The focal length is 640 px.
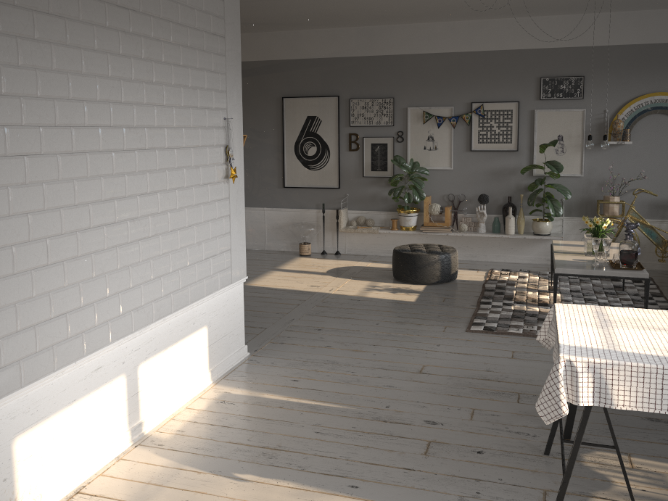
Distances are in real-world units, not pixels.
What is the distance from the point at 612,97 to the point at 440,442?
551 cm

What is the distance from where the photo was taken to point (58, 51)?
2764 mm

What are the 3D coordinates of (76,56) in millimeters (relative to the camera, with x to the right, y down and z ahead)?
(-1171, -883, 2872)

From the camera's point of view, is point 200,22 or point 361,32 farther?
point 361,32

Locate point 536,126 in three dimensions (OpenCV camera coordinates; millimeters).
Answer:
(2456, -1504, 7681)

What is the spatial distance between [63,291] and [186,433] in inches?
45.4

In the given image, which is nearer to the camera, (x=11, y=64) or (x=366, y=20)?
(x=11, y=64)

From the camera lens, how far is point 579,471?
3179mm

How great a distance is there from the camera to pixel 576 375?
2463 millimetres

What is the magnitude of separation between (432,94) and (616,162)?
7.70 feet

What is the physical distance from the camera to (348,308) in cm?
606

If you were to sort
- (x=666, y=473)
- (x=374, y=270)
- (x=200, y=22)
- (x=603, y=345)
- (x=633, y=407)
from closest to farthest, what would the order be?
1. (x=633, y=407)
2. (x=603, y=345)
3. (x=666, y=473)
4. (x=200, y=22)
5. (x=374, y=270)

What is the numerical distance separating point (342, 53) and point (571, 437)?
6065 millimetres

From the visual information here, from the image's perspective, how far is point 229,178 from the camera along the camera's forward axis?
14.4ft

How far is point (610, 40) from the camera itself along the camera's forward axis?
23.9ft

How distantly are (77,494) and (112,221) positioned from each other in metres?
1.27

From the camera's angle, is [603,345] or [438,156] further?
[438,156]

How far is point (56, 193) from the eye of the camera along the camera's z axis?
282 cm

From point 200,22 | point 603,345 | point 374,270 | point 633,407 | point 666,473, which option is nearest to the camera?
point 633,407

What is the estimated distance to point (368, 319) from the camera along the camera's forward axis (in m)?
5.71

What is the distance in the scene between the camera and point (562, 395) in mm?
2459

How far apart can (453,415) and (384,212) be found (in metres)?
4.87

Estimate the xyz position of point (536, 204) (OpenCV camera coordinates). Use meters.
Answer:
(2.46, -0.57, 7.77)
